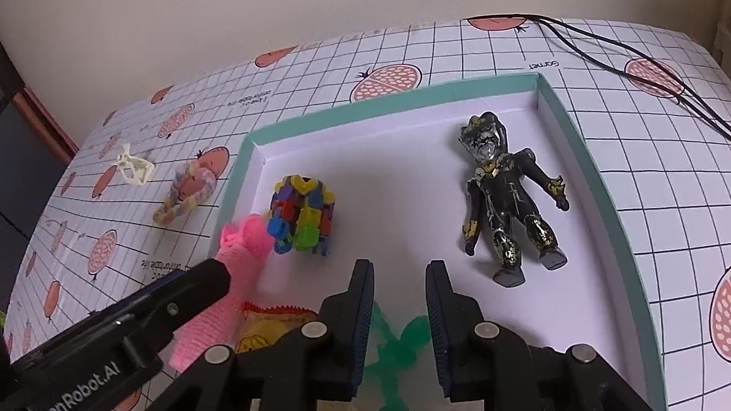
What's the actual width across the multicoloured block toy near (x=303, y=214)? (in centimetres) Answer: 3.8 centimetres
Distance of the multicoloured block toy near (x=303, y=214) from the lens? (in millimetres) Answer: 172 millimetres
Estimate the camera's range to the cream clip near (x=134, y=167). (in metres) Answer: 0.294 metres
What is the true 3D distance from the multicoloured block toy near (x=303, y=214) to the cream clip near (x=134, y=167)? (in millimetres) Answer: 294 millimetres
